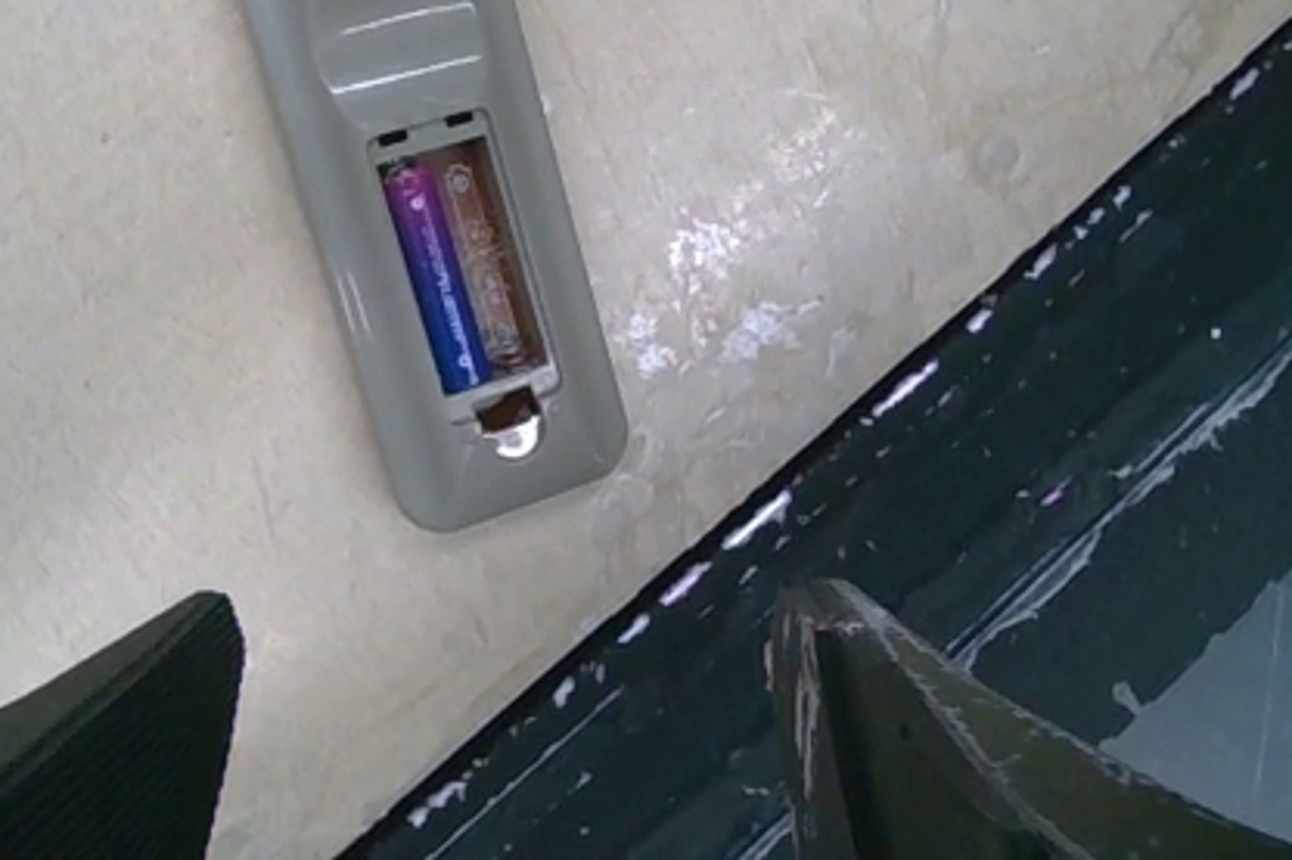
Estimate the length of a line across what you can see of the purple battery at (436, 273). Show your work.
Actual size ≈ 4.4 cm
Edges: (404, 166), (471, 389)
Size in the image = √((471 - 404)² + (389 - 166)²) = 233 px
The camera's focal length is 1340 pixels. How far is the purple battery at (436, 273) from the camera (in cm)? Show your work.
Depth = focal length × actual size / size in the image = 1340 × 4.4 / 233 = 25.3 cm
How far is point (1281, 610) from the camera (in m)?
0.344
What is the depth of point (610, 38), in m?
0.273
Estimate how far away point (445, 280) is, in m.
0.250
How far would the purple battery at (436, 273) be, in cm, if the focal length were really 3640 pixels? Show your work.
Depth = focal length × actual size / size in the image = 3640 × 4.4 / 233 = 68.7 cm
